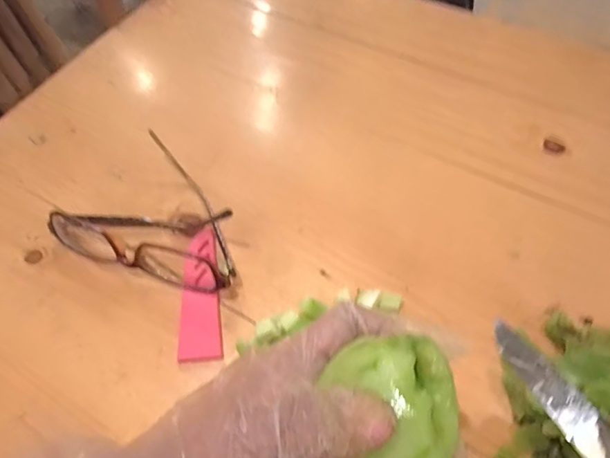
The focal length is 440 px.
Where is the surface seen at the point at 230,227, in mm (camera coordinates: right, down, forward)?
(-52, -1, 305)

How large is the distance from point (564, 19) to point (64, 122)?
191.6cm

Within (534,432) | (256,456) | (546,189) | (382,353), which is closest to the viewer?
(256,456)

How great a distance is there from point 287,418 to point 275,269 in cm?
16.1

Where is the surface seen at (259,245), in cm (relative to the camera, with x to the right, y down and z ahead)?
(-3.1, 1.2, 29.8)

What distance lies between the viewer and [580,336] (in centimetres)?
25.0

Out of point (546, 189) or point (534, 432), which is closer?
point (534, 432)

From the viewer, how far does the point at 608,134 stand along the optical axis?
33.0cm

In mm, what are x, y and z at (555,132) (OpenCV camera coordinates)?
(193, -74, 337)

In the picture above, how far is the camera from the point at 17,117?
0.356 m

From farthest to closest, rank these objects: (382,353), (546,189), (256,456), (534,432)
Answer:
(546,189)
(534,432)
(382,353)
(256,456)

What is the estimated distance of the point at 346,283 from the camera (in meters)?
0.283

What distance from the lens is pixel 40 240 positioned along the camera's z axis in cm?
30.5

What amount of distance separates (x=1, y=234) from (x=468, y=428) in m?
0.324

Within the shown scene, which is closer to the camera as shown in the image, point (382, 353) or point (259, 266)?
point (382, 353)

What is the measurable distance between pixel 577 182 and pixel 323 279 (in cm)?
19.9

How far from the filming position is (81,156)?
337 millimetres

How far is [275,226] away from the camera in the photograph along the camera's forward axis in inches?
12.00

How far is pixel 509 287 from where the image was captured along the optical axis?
280 millimetres

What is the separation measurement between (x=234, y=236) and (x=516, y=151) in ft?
0.731

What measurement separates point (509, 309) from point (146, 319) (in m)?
0.227

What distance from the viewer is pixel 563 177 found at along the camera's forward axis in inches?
12.58

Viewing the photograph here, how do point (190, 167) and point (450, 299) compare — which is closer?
point (450, 299)
